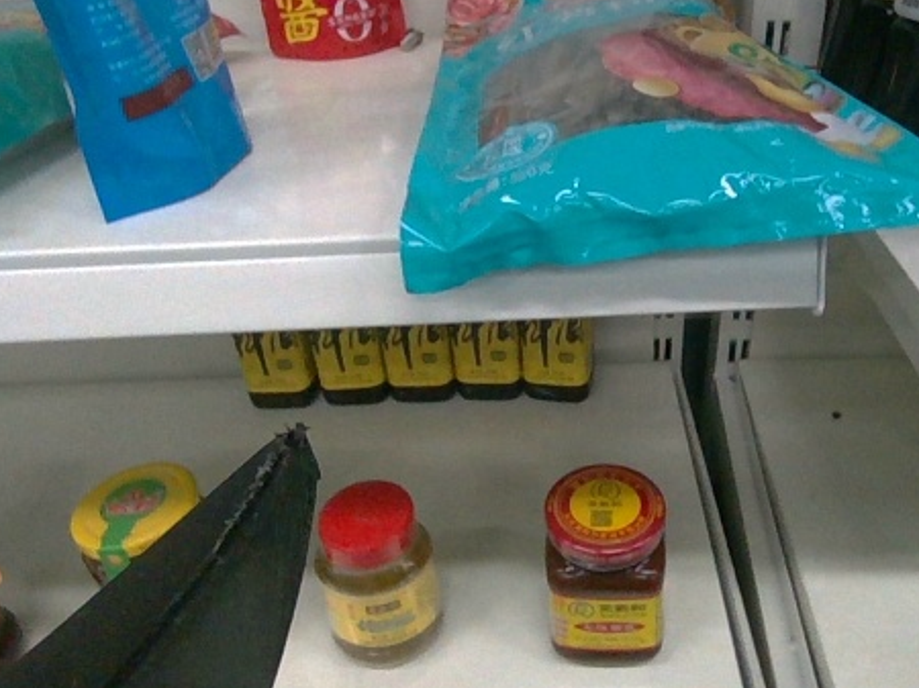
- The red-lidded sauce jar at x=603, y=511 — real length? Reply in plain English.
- End to end, the red-lidded sauce jar at x=603, y=511 spans about 11.7 cm.
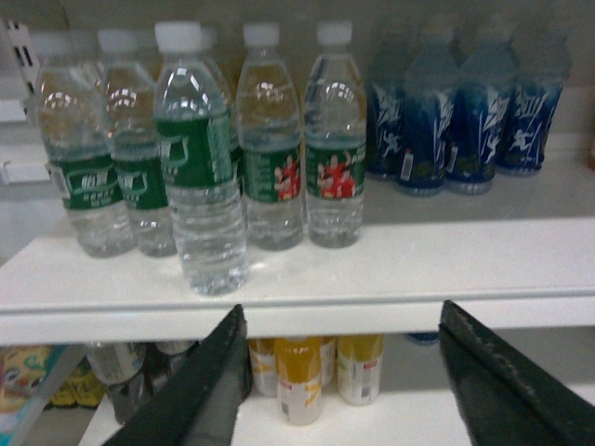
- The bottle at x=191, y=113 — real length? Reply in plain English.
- End to end, the bottle at x=191, y=113 spans about 22.8 cm.
